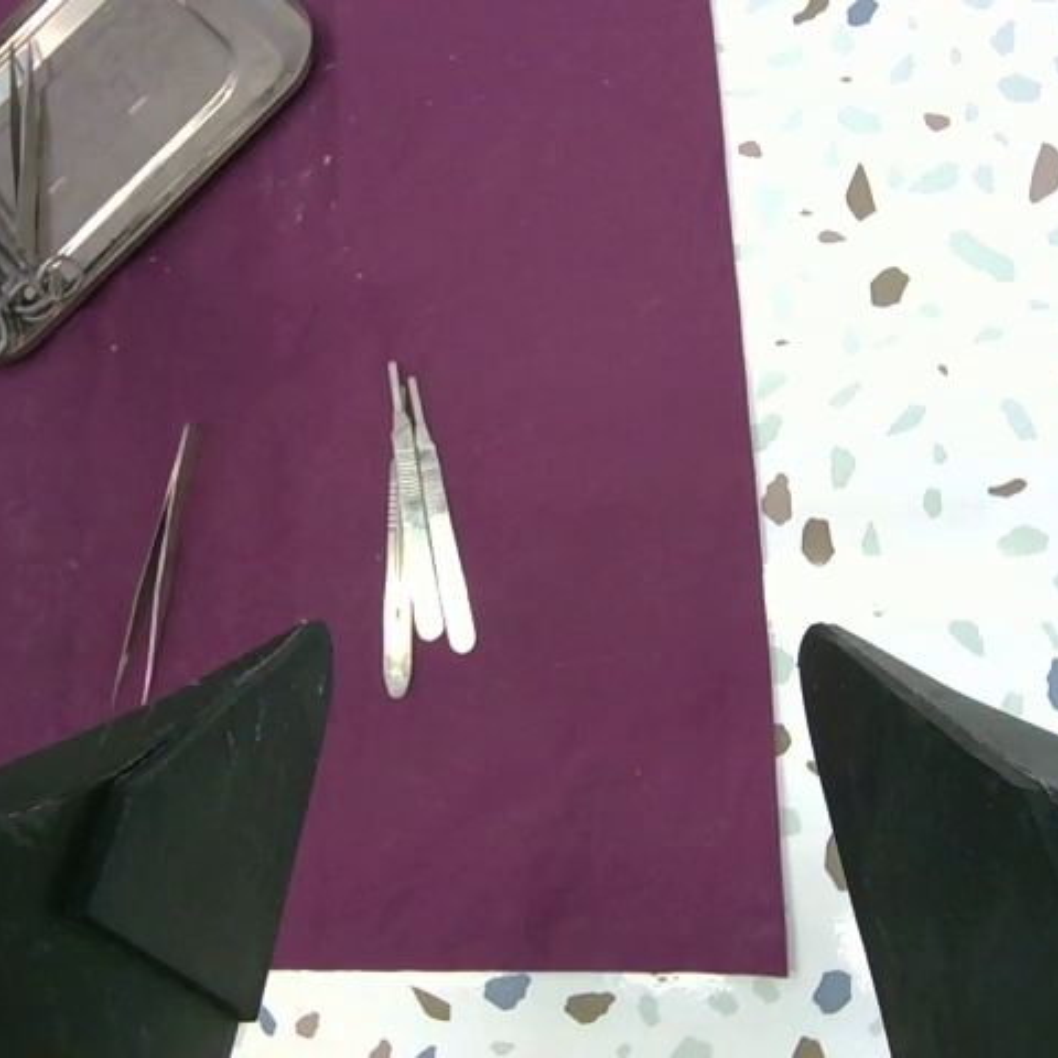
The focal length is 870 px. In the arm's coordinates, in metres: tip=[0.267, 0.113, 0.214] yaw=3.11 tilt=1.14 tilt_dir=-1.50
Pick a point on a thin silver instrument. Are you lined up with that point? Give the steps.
Thin silver instrument: at (455, 600)
Going straight down, the gripper lands at: (677, 715)
Offset right in the image ≈ -0.091 m
Offset up in the image ≈ 0.047 m
Image right, in the arm's axes = (cos(yaw), sin(yaw)) = (cos(3.11), sin(3.11)) = (-1.000, 0.032)
Image up, in the arm's axes = (-sin(yaw), cos(yaw)) = (-0.032, -1.000)
Move = offset right × image right + offset up × image up = -0.091 × (-1.000, 0.032) + 0.047 × (-0.032, -1.000) = (0.089, -0.050) m
Target = tip + move = (0.267, 0.113) + (0.089, -0.050) = (0.356, 0.063) m
Length of the move = √(0.089² + (-0.050)²) = 0.102 m
Lined up (within 0.02 m)? 0.102 ≥ 0.02, so no
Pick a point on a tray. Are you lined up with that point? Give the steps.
Tray: at (155, 87)
Going straight down, the gripper lands at: (677, 715)
Offset right in the image ≈ -0.260 m
Offset up in the image ≈ 0.322 m
Image right, in the arm's axes = (cos(yaw), sin(yaw)) = (cos(3.11), sin(3.11)) = (-1.000, 0.032)
Image up, in the arm's axes = (-sin(yaw), cos(yaw)) = (-0.032, -1.000)
Move = offset right × image right + offset up × image up = -0.260 × (-1.000, 0.032) + 0.322 × (-0.032, -1.000) = (0.250, -0.330) m
Target = tip + move = (0.267, 0.113) + (0.250, -0.330) = (0.517, -0.217) m
Length of the move = √(0.250² + (-0.330)²) = 0.414 m
Lined up (within 0.02 m)? 0.414 ≥ 0.02, so no
